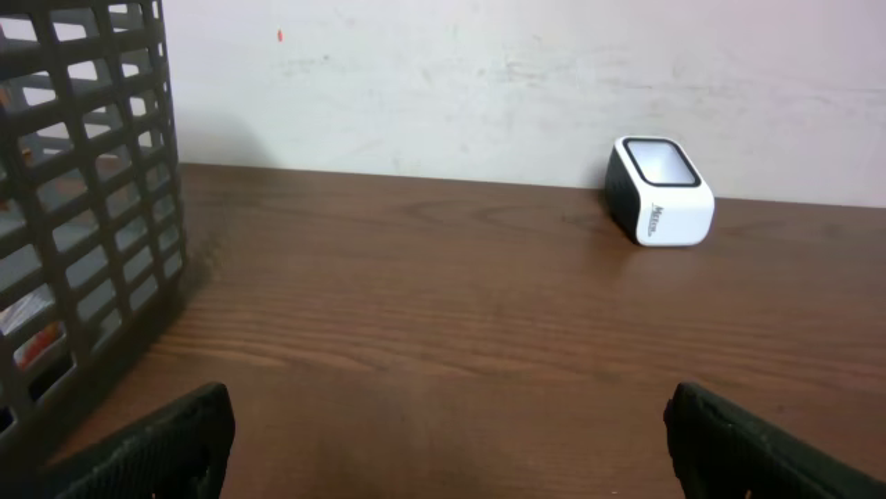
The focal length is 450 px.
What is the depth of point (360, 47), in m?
0.533
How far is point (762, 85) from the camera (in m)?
0.552
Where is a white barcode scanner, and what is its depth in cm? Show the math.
Pixel: (659, 196)
Opposite edges: (605, 191), (710, 191)
Apparent size = 710 - 605 = 105 px
Actual size ≈ 11.4 cm
Distance from the camera = focal length × actual size / apparent size = 450 × 11.4 / 105 = 48.9 cm
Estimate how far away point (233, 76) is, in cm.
55.1
